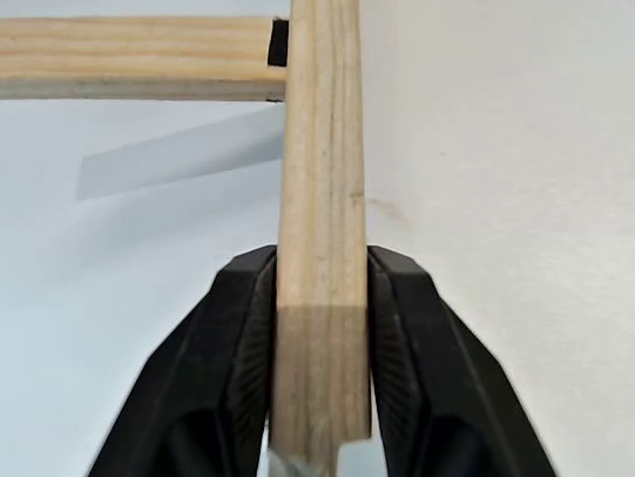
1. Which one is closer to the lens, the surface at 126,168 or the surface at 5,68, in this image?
the surface at 5,68
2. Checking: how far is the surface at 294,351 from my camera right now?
7.3 cm
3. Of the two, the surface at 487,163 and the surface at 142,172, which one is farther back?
the surface at 142,172
